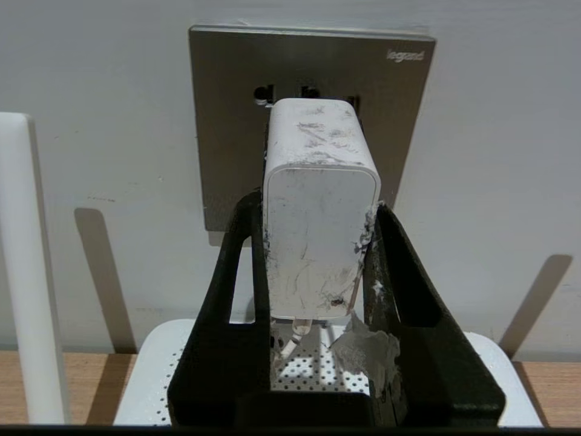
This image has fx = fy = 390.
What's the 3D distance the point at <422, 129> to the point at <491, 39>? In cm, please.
I'd say 4.2cm.
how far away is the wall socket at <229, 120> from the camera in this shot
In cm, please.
Maybe 15.6cm.
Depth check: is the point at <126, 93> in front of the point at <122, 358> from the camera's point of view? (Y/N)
Y
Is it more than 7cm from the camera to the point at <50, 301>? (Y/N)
Y
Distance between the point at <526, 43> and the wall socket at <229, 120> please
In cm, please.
Somewhere around 12.1cm.
